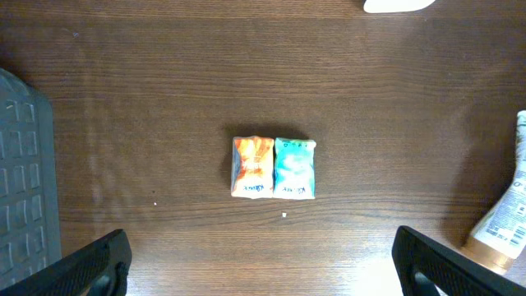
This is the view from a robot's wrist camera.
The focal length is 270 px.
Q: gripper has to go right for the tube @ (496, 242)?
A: Yes.
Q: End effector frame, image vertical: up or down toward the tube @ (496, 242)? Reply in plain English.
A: Needs to go down.
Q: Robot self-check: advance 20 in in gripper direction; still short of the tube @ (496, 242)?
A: No.
